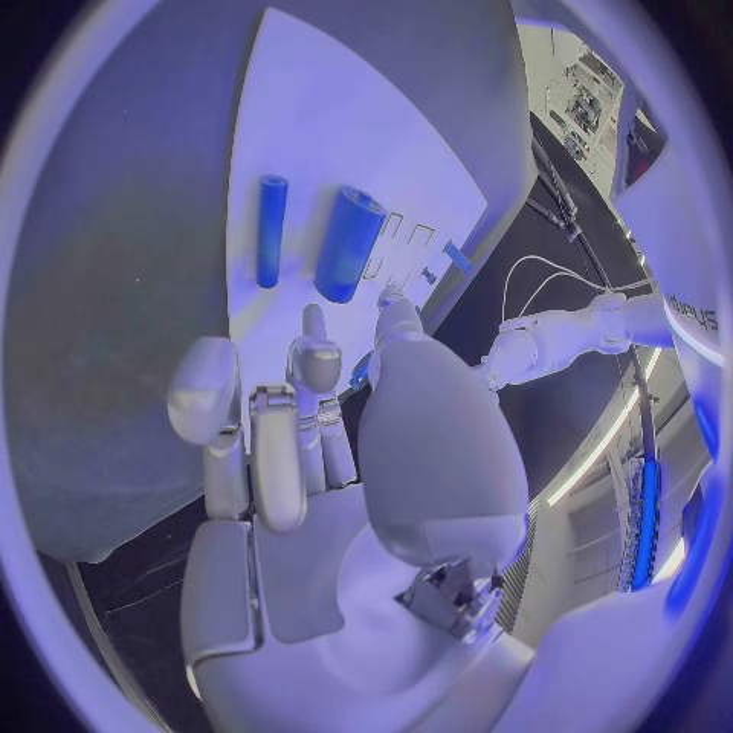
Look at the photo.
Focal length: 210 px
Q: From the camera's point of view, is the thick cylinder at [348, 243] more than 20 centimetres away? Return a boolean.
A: False
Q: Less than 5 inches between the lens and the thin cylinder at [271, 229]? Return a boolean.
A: True
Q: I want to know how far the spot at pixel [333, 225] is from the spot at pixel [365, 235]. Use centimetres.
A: Looks like 2.1 centimetres.
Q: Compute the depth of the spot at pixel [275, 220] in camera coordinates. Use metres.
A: That's 0.085 metres.
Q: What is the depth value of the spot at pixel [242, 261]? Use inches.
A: Close to 4.0 inches.
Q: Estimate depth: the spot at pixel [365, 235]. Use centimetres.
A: Roughly 11.7 centimetres from the viewpoint.
